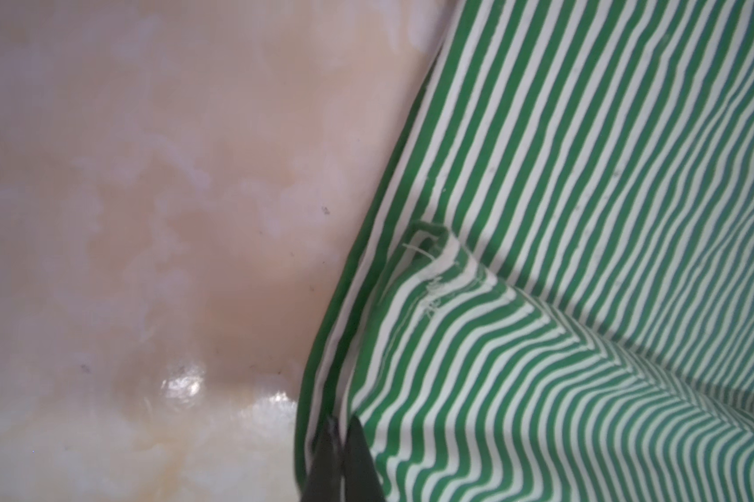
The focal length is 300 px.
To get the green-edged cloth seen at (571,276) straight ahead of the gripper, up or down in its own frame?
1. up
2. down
1
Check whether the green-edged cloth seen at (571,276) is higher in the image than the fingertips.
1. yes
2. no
1
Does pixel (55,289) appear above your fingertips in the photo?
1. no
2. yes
2
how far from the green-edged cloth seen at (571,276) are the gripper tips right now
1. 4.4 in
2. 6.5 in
1
